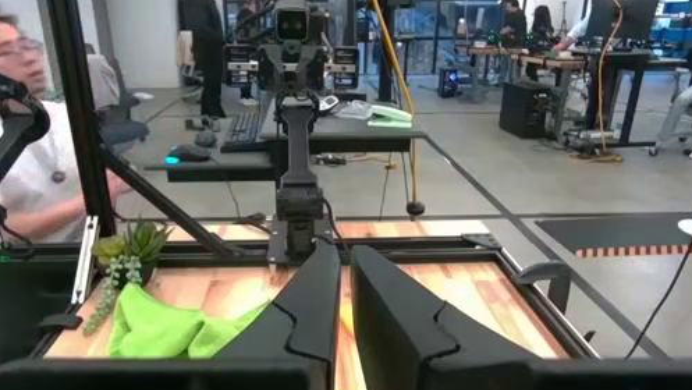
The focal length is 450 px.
From the camera's point of view, which is nearer: pixel (382, 263) or the seated person @ (54, 152)?
Pixel (382, 263)
Estimate how far from the lens pixel (652, 63) is.
About 13.4 ft
What's the distance to pixel (164, 291) from the camera position?
About 2.4 ft
Which of the two, pixel (208, 144) or pixel (170, 60), is further from the camera?
Pixel (170, 60)
Can you see whether pixel (559, 212) or pixel (561, 144) is farther from the camera?
Pixel (561, 144)
Not the pixel distance, the real one: how far is the seated person @ (54, 152) from pixel (208, 144)?
About 1.5 ft
